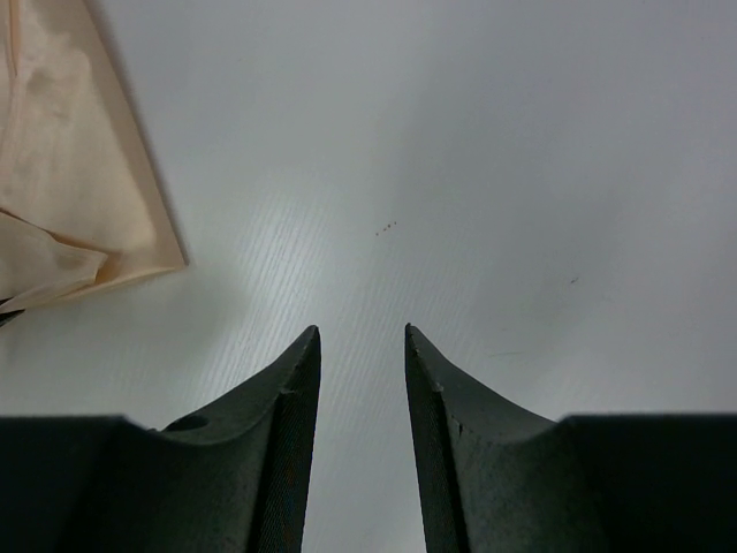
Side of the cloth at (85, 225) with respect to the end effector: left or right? Pretty sure it's left.
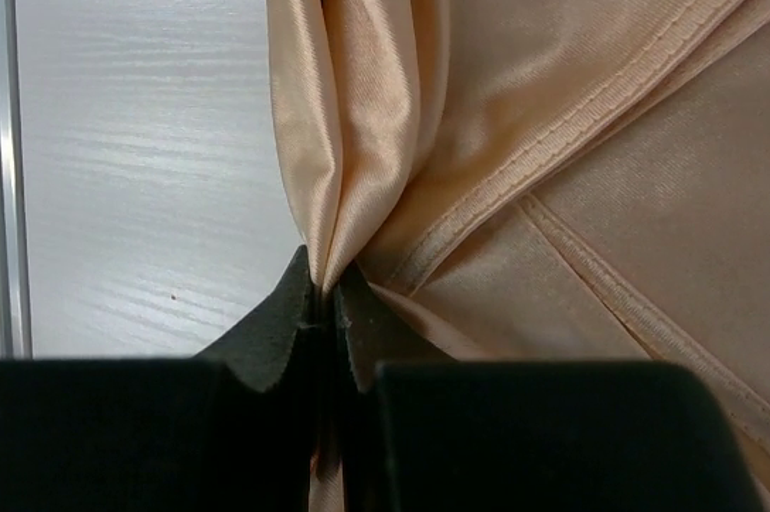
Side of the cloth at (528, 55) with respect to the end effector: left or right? Pretty sure it's right.
